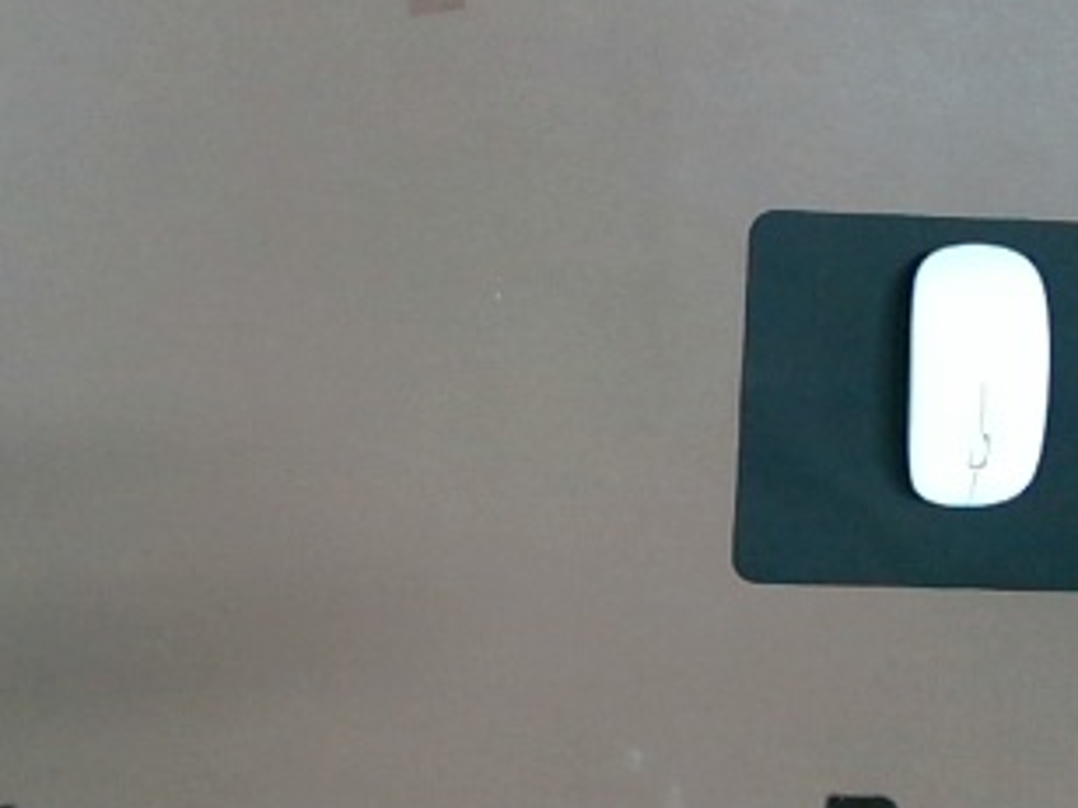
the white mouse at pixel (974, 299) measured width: 2.3 in
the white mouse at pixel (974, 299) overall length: 4.4 in
